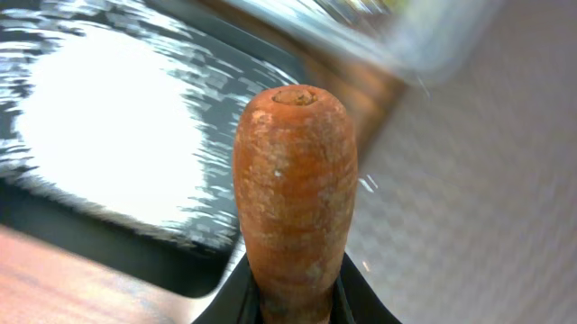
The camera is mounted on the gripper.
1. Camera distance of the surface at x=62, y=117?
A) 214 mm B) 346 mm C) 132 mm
A
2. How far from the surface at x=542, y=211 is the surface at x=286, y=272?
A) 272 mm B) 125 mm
A
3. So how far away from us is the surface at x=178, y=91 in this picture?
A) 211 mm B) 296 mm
A
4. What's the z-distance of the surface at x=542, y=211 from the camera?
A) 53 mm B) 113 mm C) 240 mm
C
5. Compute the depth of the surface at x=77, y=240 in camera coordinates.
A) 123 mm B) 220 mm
B
